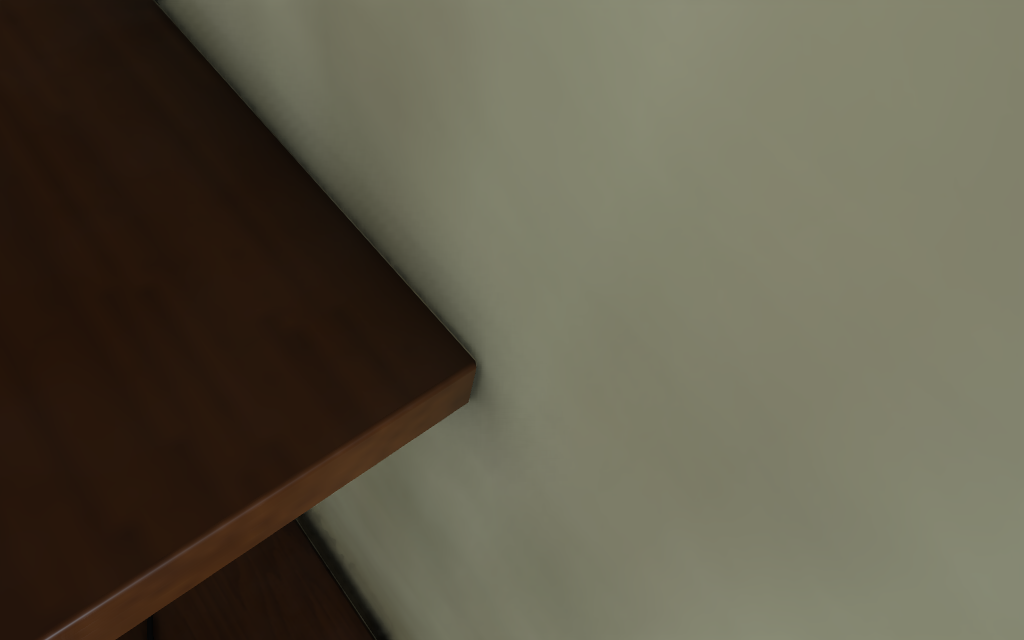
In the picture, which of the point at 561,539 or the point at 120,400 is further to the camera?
the point at 561,539

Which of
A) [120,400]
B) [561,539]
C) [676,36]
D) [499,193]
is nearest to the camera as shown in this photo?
[676,36]

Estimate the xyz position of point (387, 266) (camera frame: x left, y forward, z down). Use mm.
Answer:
(40, 199, -17)

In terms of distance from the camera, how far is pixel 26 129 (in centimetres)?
20.7

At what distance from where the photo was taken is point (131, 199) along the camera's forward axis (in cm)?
19.8

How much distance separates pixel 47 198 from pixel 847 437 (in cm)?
22.4

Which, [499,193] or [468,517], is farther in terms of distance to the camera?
[468,517]

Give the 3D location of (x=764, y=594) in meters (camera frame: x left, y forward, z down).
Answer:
(-0.053, 0.132, 0.058)

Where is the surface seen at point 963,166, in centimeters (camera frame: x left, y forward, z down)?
(-4.9, 6.8, -1.7)

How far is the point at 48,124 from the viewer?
0.689ft

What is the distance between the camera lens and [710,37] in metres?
0.083

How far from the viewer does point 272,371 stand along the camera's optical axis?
0.563 feet

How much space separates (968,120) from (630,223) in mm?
53

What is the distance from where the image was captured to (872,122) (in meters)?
0.073

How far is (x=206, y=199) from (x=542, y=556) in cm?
16.6

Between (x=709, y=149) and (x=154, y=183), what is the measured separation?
0.603 feet

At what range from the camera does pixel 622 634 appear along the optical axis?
20.0cm

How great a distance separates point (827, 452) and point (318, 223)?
0.163 meters

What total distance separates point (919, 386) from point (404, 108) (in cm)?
12.0

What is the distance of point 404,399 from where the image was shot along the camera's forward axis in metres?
0.173

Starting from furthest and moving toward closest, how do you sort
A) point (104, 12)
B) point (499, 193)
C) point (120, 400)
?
point (104, 12) → point (120, 400) → point (499, 193)

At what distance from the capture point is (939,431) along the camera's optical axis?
84 millimetres

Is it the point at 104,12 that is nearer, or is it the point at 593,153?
the point at 593,153
